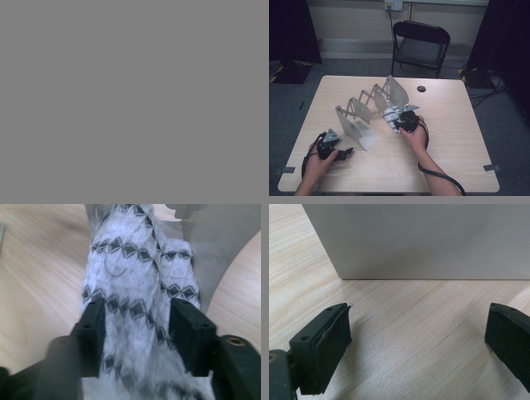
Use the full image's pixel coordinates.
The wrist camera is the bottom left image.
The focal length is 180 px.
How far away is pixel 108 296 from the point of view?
0.100 m

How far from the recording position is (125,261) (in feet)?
0.404

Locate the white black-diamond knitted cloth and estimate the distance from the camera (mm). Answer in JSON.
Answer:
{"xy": [133, 281], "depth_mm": 102}

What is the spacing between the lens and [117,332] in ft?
0.312

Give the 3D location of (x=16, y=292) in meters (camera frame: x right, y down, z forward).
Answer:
(-0.092, -0.008, 0.138)

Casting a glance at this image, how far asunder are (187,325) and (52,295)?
4.22 inches

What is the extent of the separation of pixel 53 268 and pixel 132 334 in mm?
102

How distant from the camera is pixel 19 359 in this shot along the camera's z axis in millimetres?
113

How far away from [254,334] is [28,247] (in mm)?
205

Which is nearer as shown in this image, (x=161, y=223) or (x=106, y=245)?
(x=106, y=245)

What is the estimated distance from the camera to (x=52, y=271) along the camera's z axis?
150 mm

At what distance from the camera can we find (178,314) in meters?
0.084

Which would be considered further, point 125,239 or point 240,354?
point 125,239

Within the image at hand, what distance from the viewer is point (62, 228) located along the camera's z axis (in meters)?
0.179

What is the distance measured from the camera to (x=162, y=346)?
0.329ft

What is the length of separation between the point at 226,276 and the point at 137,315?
0.354 ft

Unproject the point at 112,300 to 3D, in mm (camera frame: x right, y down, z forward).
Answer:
(-10, -1, 99)

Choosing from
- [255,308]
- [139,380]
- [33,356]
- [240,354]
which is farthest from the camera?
[255,308]
